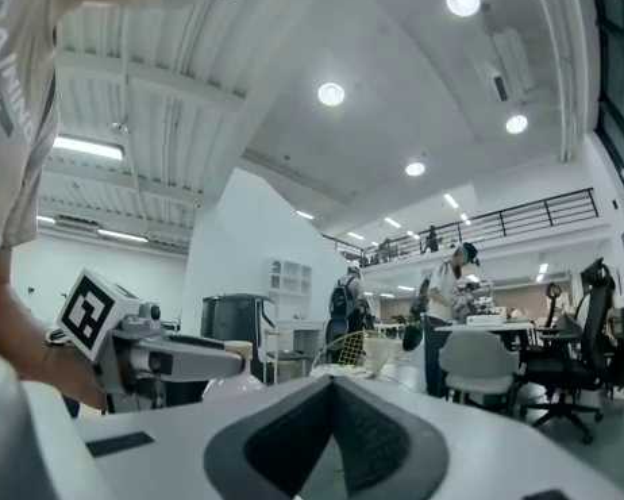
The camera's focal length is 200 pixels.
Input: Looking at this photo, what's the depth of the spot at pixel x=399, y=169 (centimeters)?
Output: 613.2 centimeters.
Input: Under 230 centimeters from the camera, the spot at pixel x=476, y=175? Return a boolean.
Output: False
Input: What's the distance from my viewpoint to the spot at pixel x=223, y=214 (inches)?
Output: 129.5 inches.
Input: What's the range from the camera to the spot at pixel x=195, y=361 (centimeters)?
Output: 15.5 centimeters.
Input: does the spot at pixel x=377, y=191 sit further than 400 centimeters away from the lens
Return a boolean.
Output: True
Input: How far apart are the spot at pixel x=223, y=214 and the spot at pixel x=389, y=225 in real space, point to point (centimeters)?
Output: 687.6 centimeters.
